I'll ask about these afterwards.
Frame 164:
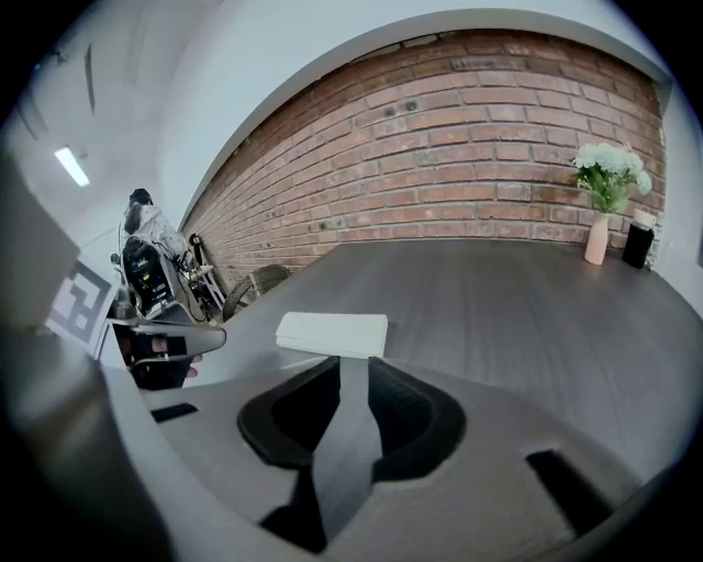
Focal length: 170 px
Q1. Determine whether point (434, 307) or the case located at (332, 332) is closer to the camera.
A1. the case located at (332, 332)

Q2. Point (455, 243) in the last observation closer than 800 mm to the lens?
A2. yes

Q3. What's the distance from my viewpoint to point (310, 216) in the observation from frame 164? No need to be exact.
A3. approx. 746 mm

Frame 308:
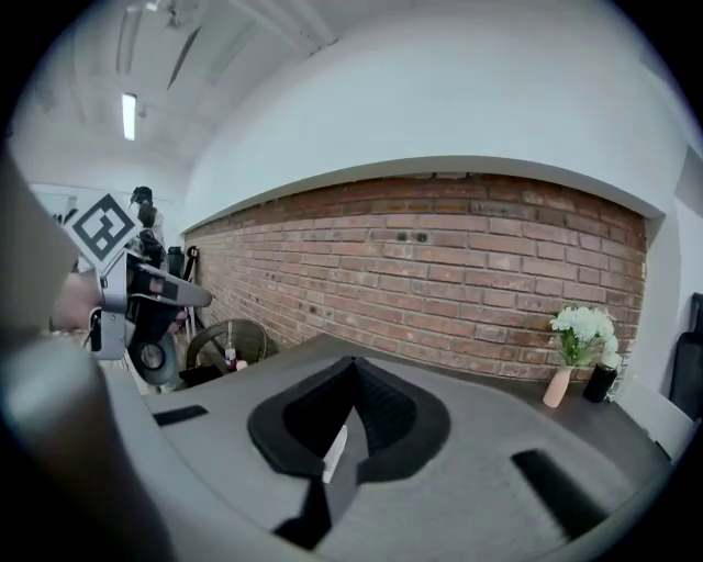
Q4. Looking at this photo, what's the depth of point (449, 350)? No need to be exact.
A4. approx. 501 mm

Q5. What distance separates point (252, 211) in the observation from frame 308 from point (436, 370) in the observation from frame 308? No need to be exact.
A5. approx. 1426 mm

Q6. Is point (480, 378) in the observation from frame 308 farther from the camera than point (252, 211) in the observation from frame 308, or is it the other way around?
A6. point (252, 211) in the observation from frame 308

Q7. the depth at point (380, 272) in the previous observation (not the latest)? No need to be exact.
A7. approx. 395 mm

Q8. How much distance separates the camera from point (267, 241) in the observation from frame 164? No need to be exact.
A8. approx. 1013 mm

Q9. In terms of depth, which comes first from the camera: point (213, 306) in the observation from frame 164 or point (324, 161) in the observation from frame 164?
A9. point (324, 161) in the observation from frame 164

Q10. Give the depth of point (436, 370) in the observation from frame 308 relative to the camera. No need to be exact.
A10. approx. 486 mm

